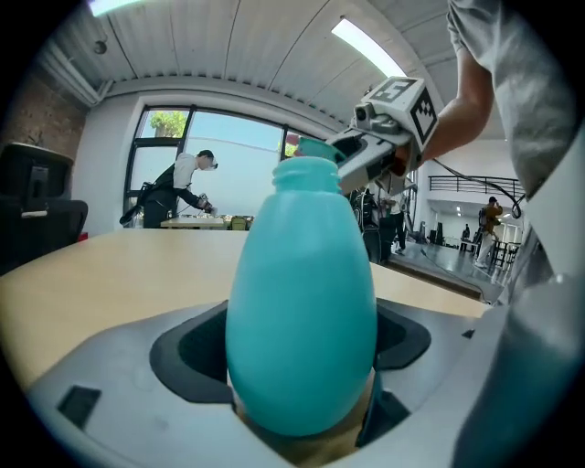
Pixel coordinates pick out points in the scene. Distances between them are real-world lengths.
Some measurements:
### So how far is the spot at [231, 156] from the spot at [197, 143]? Tell me briefly.
It's about 2.0ft.

### please estimate depth for the spot at [240, 176]
Tell me briefly.
Around 7.1ft.

### Find the difference in distance from the camera, the spot at [286, 104] versus the spot at [377, 117]. Tell me briefly.
Roughly 5.5ft farther from the camera.

### How far off is the spot at [197, 143] from whoever took this picture? Tell me briefly.
5.6ft from the camera.

